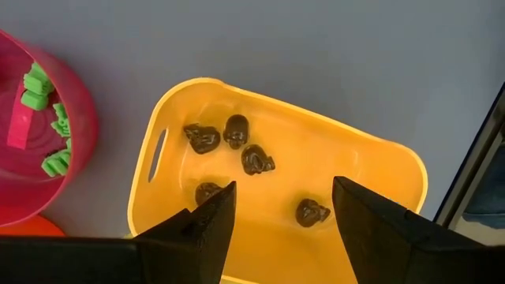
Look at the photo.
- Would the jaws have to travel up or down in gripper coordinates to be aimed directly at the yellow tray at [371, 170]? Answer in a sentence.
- For pointing at the yellow tray at [371, 170], the required vertical shift in the gripper's frame is down.
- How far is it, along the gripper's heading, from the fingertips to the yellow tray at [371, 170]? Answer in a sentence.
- The remaining forward travel before the fingers are even with the yellow tray at [371, 170] is 6.9 centimeters.
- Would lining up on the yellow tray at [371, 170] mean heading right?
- yes
